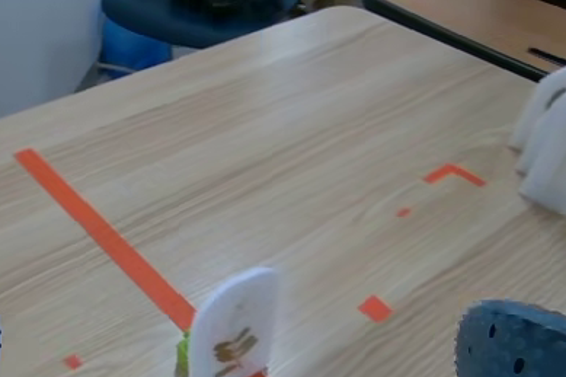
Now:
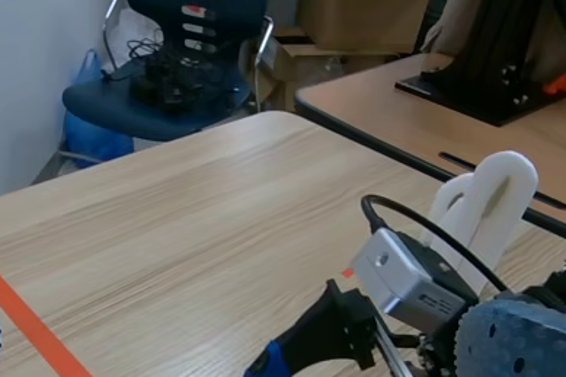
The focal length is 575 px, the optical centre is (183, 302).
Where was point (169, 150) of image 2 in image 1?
[226, 51]
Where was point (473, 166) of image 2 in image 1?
out of view
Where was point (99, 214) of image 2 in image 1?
[163, 117]
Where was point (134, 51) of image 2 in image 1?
out of view
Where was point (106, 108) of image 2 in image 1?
[147, 14]
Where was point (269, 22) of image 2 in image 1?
out of view
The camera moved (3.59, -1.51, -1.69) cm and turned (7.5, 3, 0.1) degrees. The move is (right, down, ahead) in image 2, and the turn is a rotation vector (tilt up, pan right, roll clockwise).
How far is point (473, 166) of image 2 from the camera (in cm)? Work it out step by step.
Same point in image 1: out of view, so can't triangulate
Estimated depth ~ 73.3 cm
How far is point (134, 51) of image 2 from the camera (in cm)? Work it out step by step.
Same point in image 1: out of view, so can't triangulate
Estimated depth ~ 169.1 cm
